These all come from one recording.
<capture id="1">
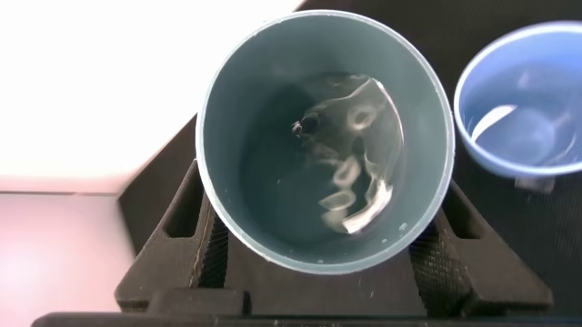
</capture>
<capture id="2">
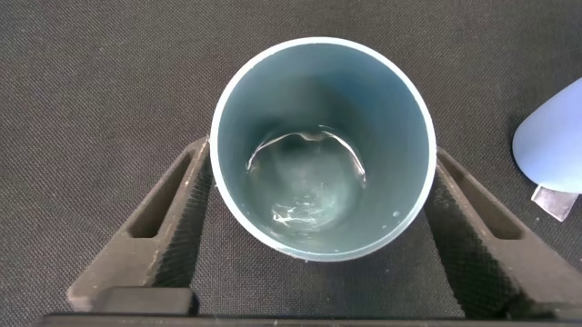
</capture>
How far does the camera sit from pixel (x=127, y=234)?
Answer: 3.2 inches
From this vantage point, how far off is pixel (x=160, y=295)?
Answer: 2.6 inches
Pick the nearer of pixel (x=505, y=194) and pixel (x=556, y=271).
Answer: Pixel (x=556, y=271)
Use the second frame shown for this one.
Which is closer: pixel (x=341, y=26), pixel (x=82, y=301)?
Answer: Pixel (x=82, y=301)
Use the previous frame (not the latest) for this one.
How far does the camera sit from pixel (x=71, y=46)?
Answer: 11.6 inches
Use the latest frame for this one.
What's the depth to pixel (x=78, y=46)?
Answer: 8.4 inches
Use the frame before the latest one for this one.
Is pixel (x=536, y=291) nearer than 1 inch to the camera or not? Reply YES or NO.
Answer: NO
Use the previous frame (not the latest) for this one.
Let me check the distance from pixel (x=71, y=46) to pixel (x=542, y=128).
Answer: 16.9 inches
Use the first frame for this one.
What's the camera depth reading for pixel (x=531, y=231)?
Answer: 8.6 inches
